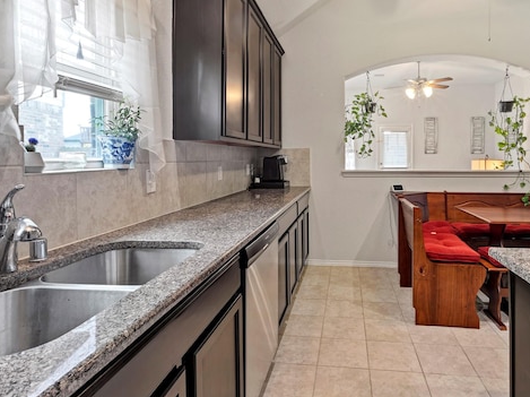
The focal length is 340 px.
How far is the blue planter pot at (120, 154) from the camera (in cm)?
159.4
